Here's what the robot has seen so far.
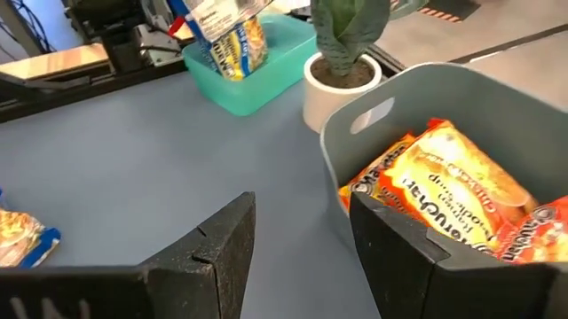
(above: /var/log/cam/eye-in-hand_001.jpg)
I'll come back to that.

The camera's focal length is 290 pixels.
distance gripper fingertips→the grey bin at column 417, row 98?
23.5 cm

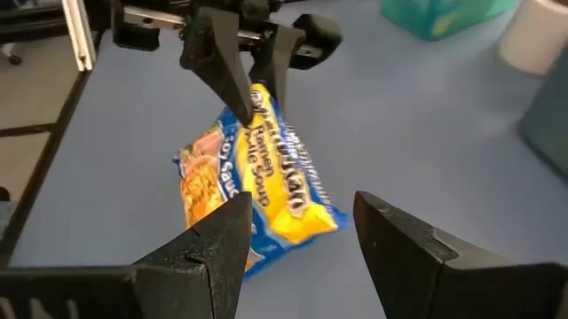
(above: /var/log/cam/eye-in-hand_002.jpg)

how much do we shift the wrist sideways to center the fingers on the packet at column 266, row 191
2.1 cm left

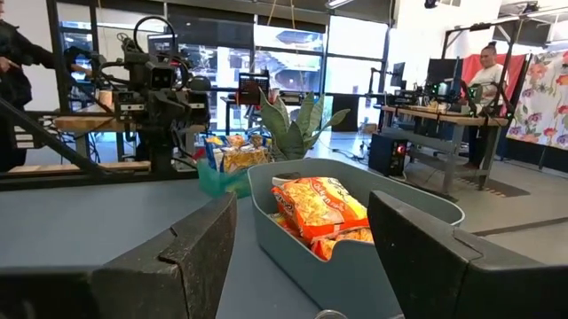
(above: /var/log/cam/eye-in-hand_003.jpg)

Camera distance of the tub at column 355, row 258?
25.7 cm

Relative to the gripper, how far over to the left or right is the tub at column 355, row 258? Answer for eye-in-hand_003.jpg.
5.4 cm right

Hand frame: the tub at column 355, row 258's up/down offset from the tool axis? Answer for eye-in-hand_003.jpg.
11.7 cm down

